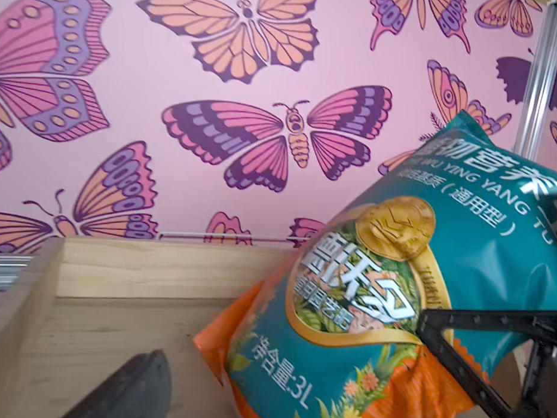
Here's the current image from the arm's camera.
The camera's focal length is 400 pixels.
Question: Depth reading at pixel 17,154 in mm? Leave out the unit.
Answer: 529

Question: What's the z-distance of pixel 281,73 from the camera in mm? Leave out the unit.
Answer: 599

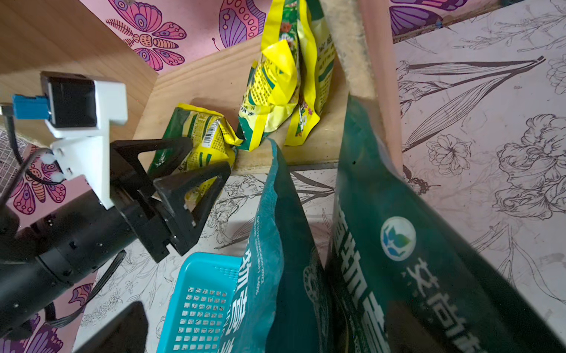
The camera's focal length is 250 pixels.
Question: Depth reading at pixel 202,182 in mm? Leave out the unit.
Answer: 221

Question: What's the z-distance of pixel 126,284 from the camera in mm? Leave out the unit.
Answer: 584

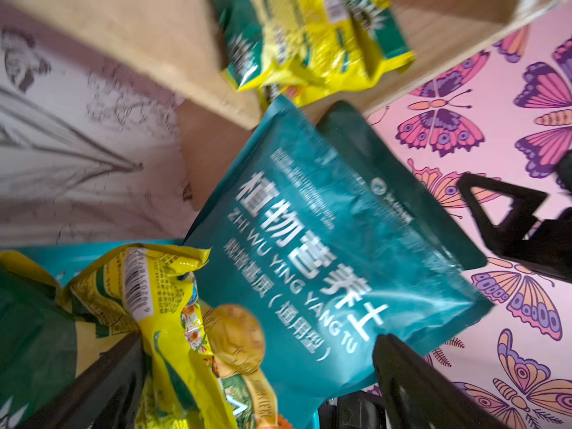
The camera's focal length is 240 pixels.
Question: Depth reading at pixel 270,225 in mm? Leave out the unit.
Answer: 188

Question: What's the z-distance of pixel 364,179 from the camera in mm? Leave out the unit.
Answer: 256

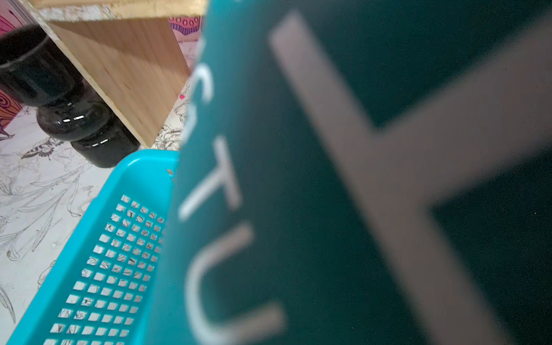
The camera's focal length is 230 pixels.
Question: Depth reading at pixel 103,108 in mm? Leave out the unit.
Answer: 339

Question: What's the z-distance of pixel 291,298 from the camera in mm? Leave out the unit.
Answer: 55

